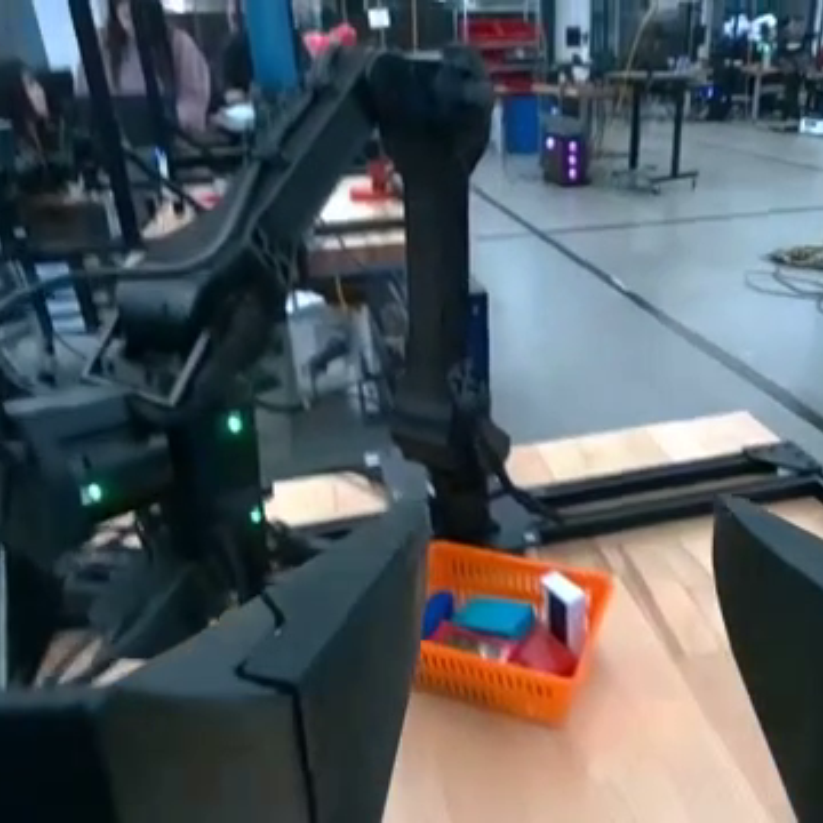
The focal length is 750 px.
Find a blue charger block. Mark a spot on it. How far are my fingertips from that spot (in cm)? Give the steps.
Where the fingertips would meet: pixel (580, 531), depth ≈ 10.9 cm
Blue charger block: pixel (499, 618), depth ≈ 56.1 cm
Ahead = object depth - fingertip depth = 56.1 - 10.9 = 45.2 cm
Right of the fingertips ≈ -1.7 cm
Down from the fingertips ≈ 14.2 cm
Total distance = √(ahead² + right² + down²) = √(45.2² + (-1.7)² + 14.2²) = 47.4 cm
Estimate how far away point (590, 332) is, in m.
3.525
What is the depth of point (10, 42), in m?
3.104
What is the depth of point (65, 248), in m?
1.701
